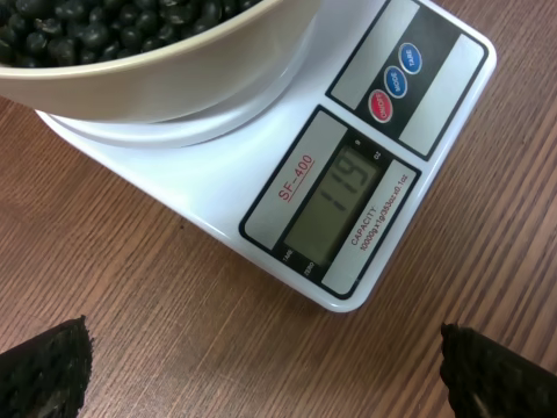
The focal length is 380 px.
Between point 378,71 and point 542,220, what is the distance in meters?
0.108

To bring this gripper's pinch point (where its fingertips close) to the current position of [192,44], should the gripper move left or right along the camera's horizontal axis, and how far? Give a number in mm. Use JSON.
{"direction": "left", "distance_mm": 17}

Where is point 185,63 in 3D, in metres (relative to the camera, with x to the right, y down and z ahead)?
(-0.022, -0.035, 0.089)

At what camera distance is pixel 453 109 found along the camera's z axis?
176 millimetres

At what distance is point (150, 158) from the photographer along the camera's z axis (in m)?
0.163

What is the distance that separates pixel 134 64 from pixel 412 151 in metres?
0.128

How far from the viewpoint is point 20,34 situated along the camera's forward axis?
0.139m

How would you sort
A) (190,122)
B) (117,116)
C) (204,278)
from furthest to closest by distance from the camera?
(204,278) > (190,122) > (117,116)

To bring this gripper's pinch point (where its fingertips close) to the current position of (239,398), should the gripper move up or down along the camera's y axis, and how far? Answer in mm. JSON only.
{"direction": "down", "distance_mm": 50}

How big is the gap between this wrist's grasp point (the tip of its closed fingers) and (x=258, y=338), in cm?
8.0

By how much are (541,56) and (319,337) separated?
0.188m

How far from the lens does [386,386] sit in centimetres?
16.7

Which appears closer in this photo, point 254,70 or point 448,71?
point 254,70

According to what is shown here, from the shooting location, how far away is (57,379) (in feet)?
0.267

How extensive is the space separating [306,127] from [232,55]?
0.074 meters

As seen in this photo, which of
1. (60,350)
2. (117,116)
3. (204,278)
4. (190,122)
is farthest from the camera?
(204,278)

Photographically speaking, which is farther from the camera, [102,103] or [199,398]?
[199,398]

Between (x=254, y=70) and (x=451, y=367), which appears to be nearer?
(x=451, y=367)

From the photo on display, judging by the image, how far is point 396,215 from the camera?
0.166 metres

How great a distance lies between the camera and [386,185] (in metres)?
0.167

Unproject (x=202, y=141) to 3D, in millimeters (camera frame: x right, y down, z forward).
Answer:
(-32, -29, 160)

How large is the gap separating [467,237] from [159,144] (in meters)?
0.148

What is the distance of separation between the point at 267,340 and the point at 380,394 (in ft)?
0.181

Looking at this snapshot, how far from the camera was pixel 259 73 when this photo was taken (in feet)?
0.421

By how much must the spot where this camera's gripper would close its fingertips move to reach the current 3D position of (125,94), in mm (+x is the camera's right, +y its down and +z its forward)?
(-37, -63, 1)

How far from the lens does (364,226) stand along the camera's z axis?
0.163 meters

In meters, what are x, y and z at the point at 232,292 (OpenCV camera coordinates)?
(-0.021, 0.039, 0.175)
